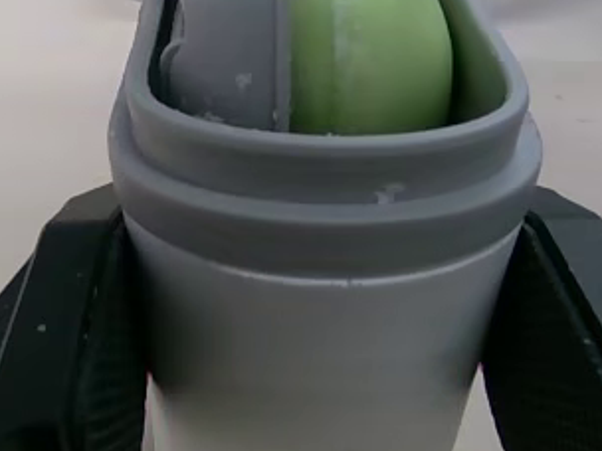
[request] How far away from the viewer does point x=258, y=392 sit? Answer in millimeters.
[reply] 77
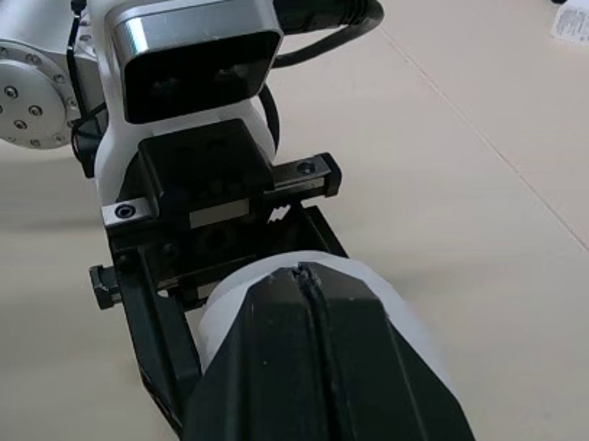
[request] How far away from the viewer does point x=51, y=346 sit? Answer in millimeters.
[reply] 231
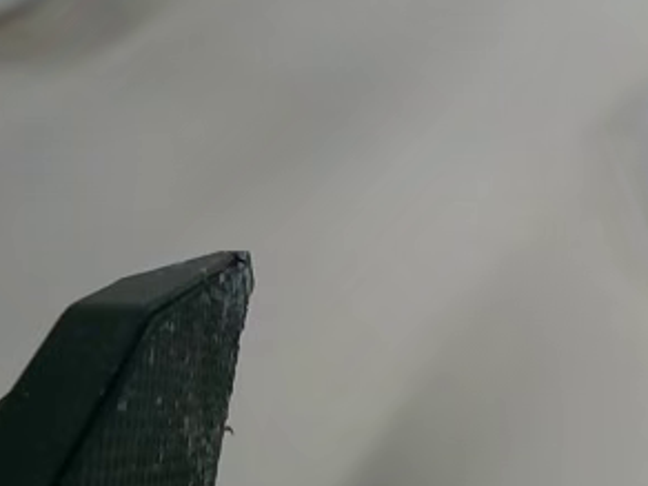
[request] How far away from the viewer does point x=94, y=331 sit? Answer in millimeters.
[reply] 75
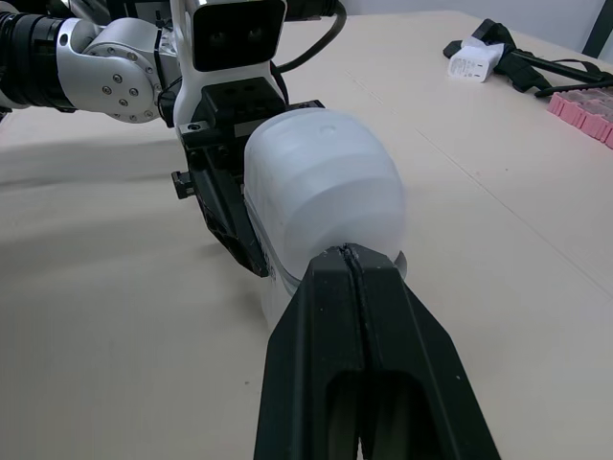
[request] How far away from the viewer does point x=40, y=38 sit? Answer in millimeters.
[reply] 237
